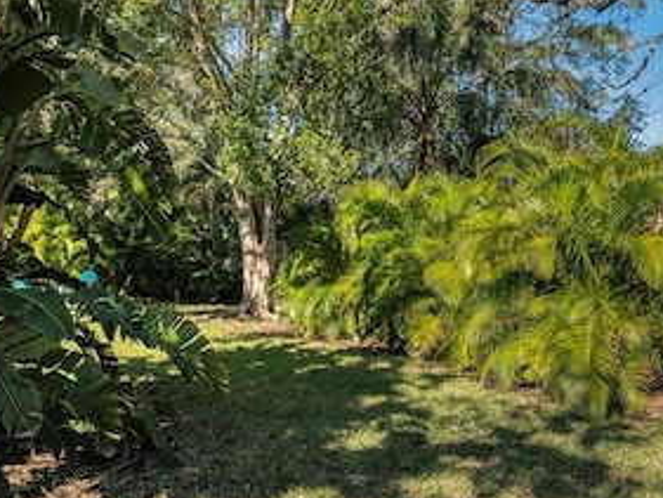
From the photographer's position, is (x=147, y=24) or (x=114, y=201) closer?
(x=147, y=24)

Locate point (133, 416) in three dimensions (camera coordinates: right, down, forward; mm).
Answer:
(-1457, 1241, 4978)

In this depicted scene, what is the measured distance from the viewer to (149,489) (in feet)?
14.1

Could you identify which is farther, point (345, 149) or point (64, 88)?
point (345, 149)

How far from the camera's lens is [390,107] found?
44.4ft

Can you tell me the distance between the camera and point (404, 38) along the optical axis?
12.9 metres

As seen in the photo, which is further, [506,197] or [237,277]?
[237,277]

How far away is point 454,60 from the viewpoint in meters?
13.3

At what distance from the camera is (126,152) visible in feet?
18.7

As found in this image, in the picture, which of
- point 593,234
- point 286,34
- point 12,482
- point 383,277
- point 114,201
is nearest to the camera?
point 12,482

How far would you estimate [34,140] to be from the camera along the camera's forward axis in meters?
4.79

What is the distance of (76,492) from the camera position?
4.28m

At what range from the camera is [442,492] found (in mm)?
4214

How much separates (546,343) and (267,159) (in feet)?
20.8

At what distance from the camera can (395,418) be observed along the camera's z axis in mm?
5945

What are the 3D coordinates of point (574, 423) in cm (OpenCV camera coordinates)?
(210, 151, 574)

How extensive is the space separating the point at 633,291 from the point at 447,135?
8075 millimetres

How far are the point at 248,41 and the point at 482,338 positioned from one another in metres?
7.68

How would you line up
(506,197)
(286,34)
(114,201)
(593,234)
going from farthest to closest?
1. (114,201)
2. (286,34)
3. (506,197)
4. (593,234)

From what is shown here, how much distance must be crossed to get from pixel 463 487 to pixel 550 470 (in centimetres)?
71

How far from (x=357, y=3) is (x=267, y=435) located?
26.1 ft

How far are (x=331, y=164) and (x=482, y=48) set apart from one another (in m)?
4.43

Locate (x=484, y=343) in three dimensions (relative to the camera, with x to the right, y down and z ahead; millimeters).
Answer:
(1695, 1050, 7405)
